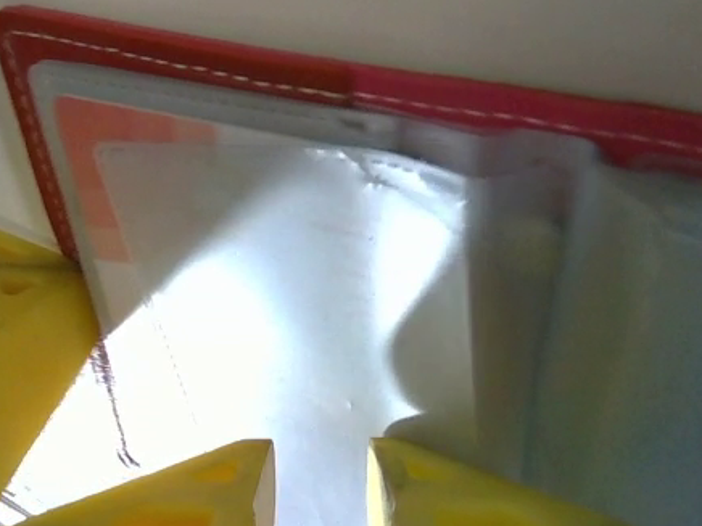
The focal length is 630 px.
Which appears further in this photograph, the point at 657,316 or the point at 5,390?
the point at 5,390

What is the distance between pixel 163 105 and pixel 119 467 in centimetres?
10.9

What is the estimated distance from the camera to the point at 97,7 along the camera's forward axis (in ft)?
0.261

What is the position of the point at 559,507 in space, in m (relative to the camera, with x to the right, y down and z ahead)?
(0.023, 0.027, 0.072)

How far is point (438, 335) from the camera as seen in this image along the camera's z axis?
3.17 inches

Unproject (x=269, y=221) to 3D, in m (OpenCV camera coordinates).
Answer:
(-0.011, -0.006, 0.083)

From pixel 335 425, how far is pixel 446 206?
46 mm

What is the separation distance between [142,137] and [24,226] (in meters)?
0.046

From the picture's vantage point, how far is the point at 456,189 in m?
0.068

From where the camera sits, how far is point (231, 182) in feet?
0.271

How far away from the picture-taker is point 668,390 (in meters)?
0.070

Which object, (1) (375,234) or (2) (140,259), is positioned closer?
(1) (375,234)

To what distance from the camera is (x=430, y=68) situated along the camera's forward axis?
0.212 feet

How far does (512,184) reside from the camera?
0.219ft

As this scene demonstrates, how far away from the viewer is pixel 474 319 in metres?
0.077

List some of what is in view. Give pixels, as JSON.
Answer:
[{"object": "clear sleeve", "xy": [285, 277]}]

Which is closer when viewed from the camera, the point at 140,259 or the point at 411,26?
the point at 411,26
